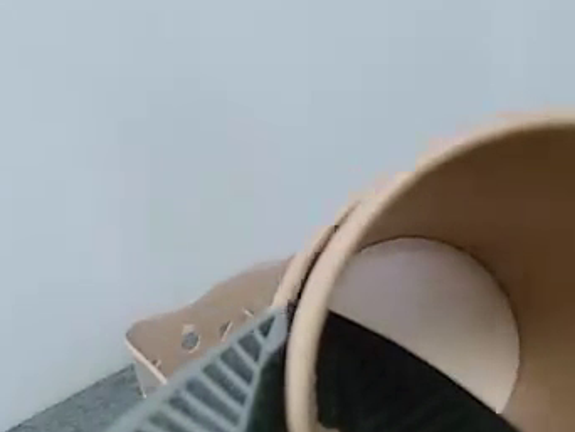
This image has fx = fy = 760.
<question>i need the depth for pixel (24, 210)</question>
<answer>About 22.5 inches.</answer>
<question>Quick one: depth of pixel (4, 350)?</question>
<answer>About 23.2 inches from the camera.</answer>
<question>What distance is pixel (31, 367) from the camera at?</question>
<answer>About 23.8 inches from the camera.</answer>
<question>Camera distance of pixel (543, 407)?</question>
<answer>Its depth is about 6.7 inches.</answer>
<question>what is distance of pixel (253, 56) to the camera</question>
<answer>It's 25.9 inches away.</answer>
<question>Pixel (24, 210) and pixel (31, 367): distance?</question>
<answer>Approximately 4.9 inches.</answer>
<question>Is pixel (2, 57) in front of pixel (142, 259), as seen from the camera?</question>
<answer>yes</answer>
